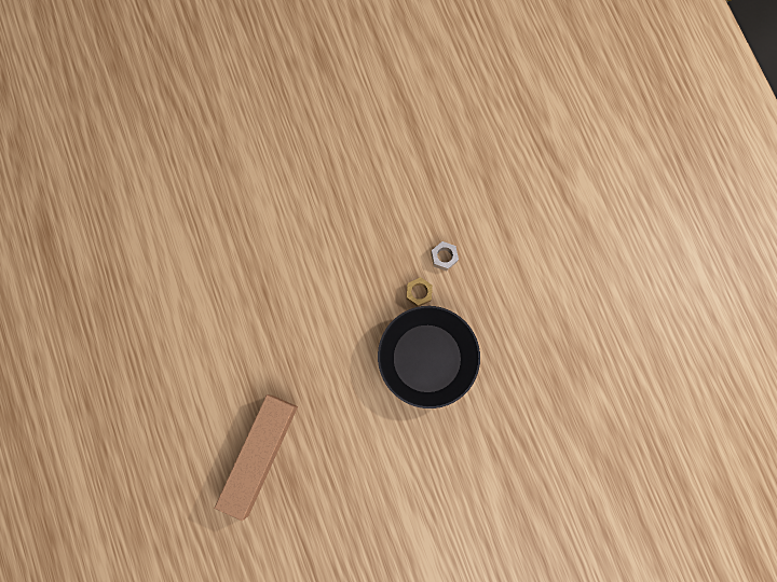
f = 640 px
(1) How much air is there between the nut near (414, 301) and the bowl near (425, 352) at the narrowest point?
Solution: Around 0.010 metres.
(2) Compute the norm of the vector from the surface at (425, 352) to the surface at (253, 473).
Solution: Around 0.205 metres.
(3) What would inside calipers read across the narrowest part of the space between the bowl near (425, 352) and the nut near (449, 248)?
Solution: Around 0.047 metres.
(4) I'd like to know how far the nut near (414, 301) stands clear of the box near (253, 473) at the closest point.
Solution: Around 0.156 metres.
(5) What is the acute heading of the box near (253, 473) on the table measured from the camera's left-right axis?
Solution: Around 67°.
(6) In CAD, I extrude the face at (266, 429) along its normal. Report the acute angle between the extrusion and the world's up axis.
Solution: Around 0°.
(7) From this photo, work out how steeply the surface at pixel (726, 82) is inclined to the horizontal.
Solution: Around 0°.
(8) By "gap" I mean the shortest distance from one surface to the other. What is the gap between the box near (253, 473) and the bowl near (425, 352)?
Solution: Around 0.089 metres.
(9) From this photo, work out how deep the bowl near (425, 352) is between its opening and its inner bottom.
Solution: Around 0.025 metres.
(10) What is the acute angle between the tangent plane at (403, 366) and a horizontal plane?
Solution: Around 0°.
